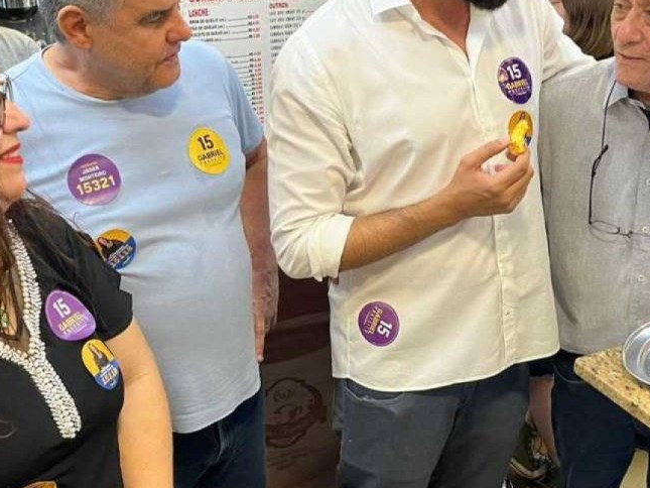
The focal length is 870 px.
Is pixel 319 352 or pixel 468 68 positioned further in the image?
pixel 319 352

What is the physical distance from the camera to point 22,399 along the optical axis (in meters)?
1.15

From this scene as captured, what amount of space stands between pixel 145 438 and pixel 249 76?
115cm

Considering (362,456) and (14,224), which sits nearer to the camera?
(14,224)

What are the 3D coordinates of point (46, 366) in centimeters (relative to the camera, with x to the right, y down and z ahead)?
(-37, 16, 119)

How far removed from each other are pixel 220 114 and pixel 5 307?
1.93 ft

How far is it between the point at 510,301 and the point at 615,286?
0.75 ft

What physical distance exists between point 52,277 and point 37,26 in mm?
1992

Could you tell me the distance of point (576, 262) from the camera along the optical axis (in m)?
1.75

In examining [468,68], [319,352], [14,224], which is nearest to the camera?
[14,224]

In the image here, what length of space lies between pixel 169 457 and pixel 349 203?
546mm

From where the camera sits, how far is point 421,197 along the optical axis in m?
1.58

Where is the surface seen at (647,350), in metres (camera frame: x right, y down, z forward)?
(0.56, 0.19, 1.50)

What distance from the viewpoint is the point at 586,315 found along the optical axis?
1.76m

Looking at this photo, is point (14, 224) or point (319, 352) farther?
point (319, 352)

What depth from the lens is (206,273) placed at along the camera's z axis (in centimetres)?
155

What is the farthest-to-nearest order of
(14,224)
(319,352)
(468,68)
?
1. (319,352)
2. (468,68)
3. (14,224)

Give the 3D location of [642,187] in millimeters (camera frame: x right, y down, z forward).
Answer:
(617, -111, 1663)

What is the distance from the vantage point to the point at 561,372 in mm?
1881

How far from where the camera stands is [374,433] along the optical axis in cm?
167

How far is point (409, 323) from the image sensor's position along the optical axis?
1625mm

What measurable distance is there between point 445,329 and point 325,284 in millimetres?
753

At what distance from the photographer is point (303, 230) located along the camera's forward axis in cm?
156
